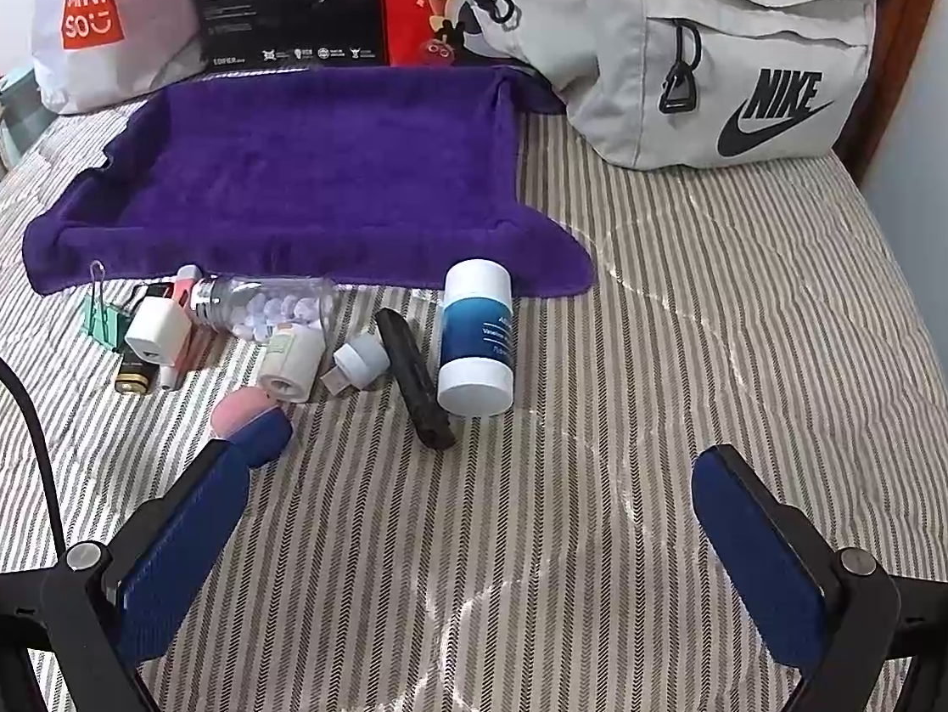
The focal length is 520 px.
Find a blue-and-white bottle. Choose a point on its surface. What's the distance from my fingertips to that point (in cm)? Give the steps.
Where the fingertips would meet: pixel (476, 439), depth ≈ 12.9 cm
Blue-and-white bottle: pixel (476, 336), depth ≈ 24.7 cm
Forward = object depth − fingertip depth = 24.7 − 12.9 = 11.8 cm
Right of the fingertips ≈ 0.1 cm
Down from the fingertips ≈ -1.7 cm
Straight-line distance = √(forward² + right² + down²) = √(11.8² + 0.1² + (-1.7)²) = 11.9 cm
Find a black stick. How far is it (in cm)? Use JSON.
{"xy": [414, 381], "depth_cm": 24.9}
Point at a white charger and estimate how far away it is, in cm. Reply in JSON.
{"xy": [154, 330], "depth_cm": 24.2}
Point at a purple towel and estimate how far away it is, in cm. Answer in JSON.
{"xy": [309, 166], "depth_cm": 37.7}
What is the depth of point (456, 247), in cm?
28.4
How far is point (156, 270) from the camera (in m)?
0.31
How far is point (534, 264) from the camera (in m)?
0.29
